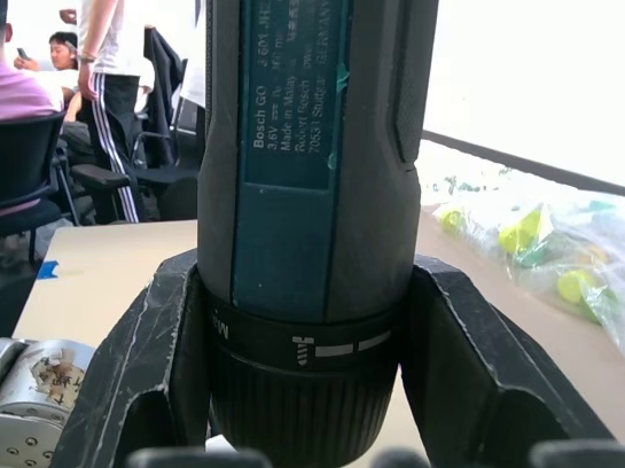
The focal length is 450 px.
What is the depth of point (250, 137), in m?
0.064
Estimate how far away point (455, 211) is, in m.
0.595
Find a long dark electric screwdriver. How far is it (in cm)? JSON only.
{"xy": [319, 69], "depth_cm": 6.0}
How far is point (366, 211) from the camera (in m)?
0.065
